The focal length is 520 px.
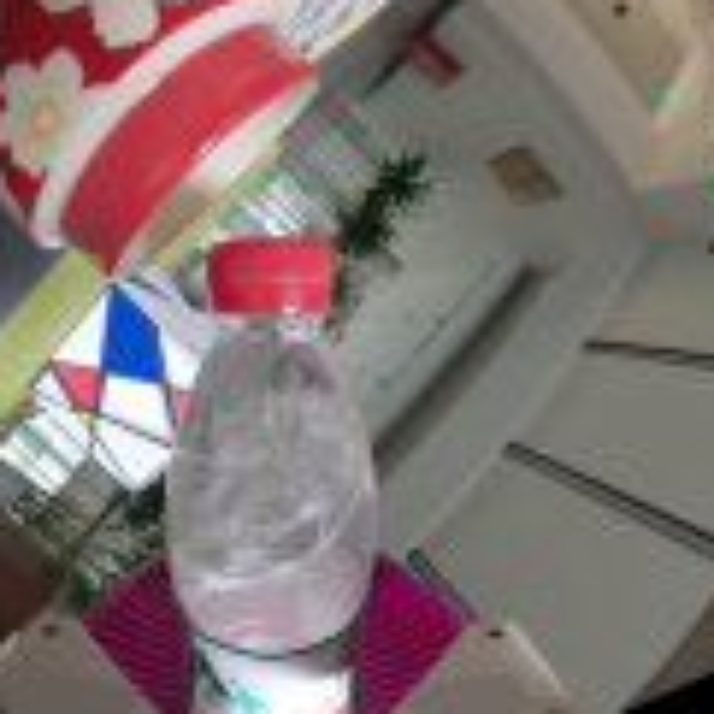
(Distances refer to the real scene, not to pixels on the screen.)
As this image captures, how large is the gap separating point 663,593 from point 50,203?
317.3cm

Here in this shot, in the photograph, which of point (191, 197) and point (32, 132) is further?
point (191, 197)

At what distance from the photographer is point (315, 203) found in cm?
604.0

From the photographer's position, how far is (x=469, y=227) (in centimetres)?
669.3

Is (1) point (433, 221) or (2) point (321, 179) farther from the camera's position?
(1) point (433, 221)

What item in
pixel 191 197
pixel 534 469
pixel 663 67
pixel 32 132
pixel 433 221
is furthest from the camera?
pixel 433 221

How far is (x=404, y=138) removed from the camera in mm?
6022

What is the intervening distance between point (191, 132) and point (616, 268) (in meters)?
5.533

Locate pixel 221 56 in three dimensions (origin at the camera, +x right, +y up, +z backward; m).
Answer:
(-0.024, 0.059, -0.086)

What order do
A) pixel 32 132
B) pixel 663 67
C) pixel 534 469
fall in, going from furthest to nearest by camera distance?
pixel 663 67
pixel 534 469
pixel 32 132

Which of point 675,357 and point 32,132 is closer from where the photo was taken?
point 32,132

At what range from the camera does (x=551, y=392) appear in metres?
4.441

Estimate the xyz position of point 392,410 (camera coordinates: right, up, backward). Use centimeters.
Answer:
(44.6, -64.6, -631.7)

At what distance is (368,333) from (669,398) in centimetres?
475.1

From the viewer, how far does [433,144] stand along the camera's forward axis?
5.765 metres

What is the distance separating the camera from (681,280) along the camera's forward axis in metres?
4.026

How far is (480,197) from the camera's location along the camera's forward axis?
601.2cm

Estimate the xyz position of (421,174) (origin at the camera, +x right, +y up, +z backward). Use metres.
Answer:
(0.892, 2.330, -6.341)

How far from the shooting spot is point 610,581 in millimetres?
2626

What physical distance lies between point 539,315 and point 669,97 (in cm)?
316.0

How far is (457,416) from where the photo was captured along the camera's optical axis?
5.155 metres

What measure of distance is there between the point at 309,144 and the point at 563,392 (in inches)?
144.70

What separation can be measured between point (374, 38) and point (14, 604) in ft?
17.675
